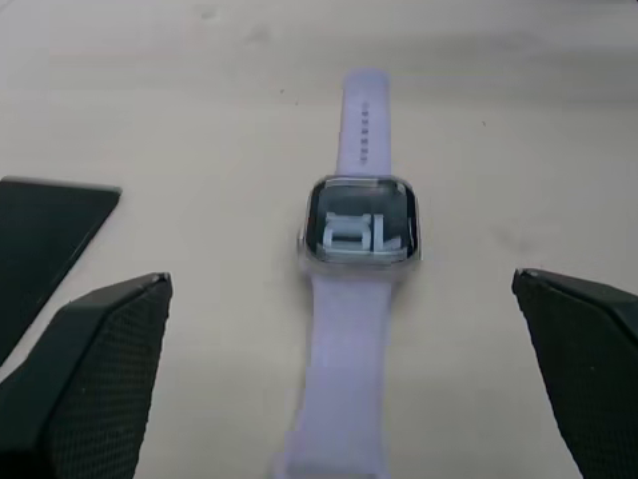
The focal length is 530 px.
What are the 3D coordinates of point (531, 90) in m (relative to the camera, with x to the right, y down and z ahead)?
(0.101, -0.071, 0.249)

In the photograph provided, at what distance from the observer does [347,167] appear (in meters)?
0.212

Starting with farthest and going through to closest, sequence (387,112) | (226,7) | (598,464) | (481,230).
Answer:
1. (226,7)
2. (387,112)
3. (481,230)
4. (598,464)

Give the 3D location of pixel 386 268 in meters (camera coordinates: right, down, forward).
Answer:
(0.020, 0.009, 0.160)

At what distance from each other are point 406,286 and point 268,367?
0.166 feet

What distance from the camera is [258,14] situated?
321mm

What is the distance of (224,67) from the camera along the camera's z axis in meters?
0.276

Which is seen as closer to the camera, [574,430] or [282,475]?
[574,430]

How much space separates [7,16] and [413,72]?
0.916 ft

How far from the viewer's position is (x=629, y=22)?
0.964 feet

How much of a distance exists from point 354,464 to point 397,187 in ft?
0.292

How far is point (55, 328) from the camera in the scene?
0.070 metres

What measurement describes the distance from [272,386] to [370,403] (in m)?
0.027

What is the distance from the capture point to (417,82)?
258 millimetres

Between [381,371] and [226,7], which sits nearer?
[381,371]

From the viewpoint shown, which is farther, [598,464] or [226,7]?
[226,7]

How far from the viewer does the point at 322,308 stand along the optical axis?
16.3cm

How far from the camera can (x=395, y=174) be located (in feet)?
0.686

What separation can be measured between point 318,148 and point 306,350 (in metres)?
0.099

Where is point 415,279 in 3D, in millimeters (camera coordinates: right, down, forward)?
(30, 13, 168)

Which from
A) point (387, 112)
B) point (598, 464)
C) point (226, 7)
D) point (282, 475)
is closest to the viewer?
point (598, 464)

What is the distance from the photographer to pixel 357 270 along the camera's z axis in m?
0.163

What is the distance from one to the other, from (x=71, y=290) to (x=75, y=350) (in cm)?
12.1
